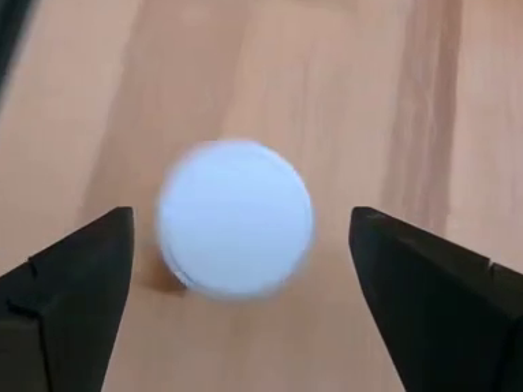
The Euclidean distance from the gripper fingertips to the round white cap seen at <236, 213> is 0.2 in.
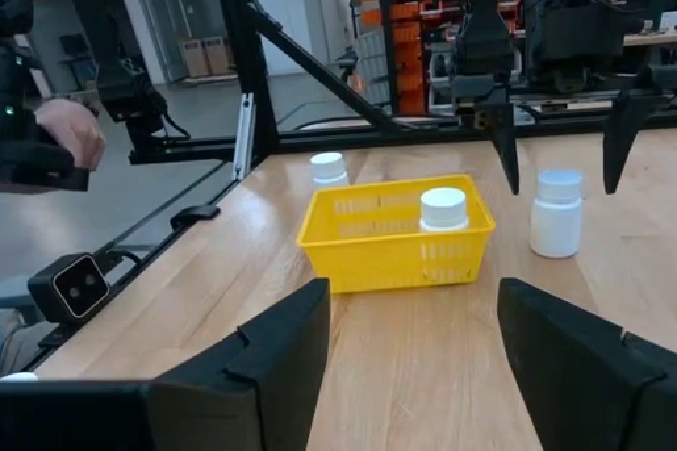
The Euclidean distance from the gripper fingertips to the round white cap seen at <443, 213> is 8.8 in.
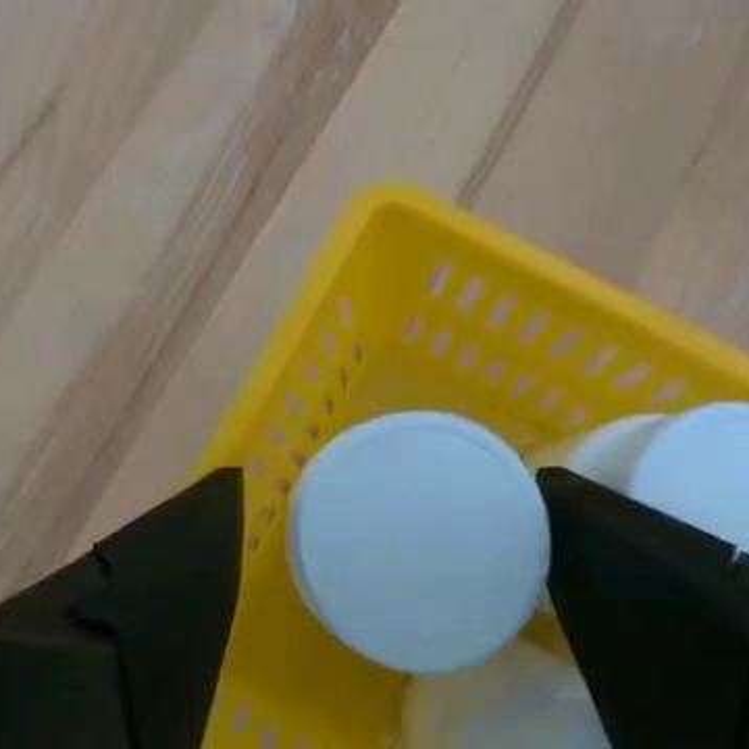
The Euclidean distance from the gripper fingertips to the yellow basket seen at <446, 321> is 2.1 in.
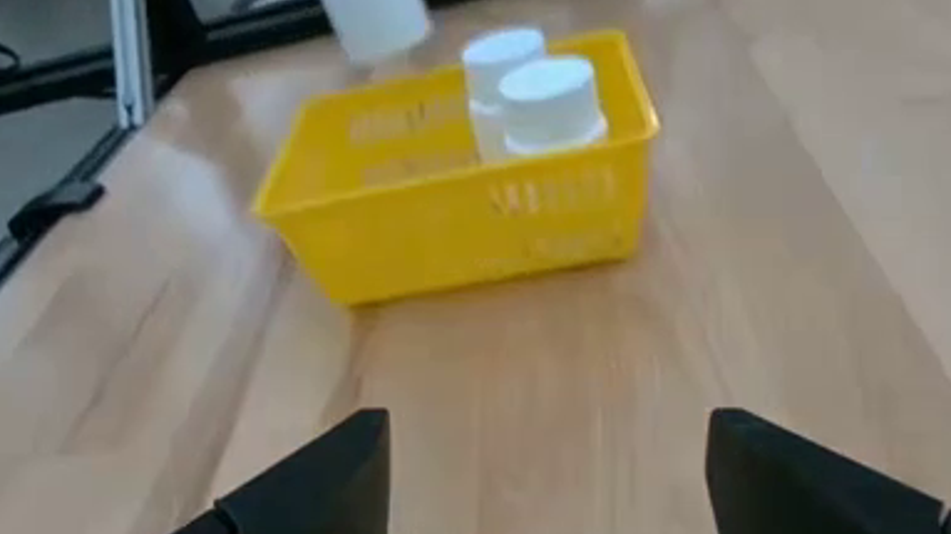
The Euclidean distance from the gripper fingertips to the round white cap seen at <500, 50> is 10.0 in.
